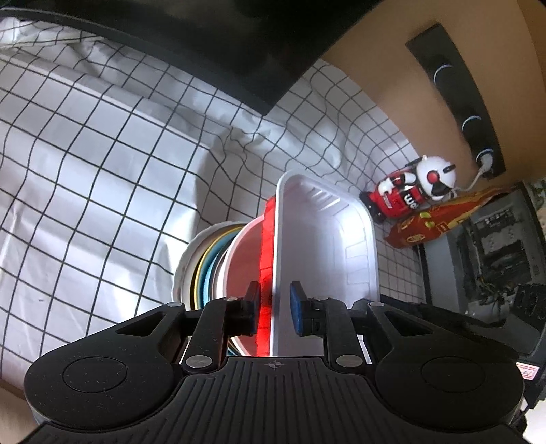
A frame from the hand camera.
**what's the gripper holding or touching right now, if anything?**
its black jaws are right up against a pale panel with a red edge, though it's hard to tell if they're gripping it.

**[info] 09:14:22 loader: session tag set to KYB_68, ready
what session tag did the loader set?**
the loader set the session tag to KYB_68.

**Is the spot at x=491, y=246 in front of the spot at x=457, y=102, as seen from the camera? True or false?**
false

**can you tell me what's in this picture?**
a wide-angle view of a black gripper at the bottom, a pale panel in front of some round nested bowls on a light patterned surface, and a red and white object among dark things on the right.

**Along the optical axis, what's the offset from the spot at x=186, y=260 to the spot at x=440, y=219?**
around 0.253 meters

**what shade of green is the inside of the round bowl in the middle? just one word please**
pink

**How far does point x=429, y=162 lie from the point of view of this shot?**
around 0.462 meters

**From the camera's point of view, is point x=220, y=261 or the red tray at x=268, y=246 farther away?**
point x=220, y=261

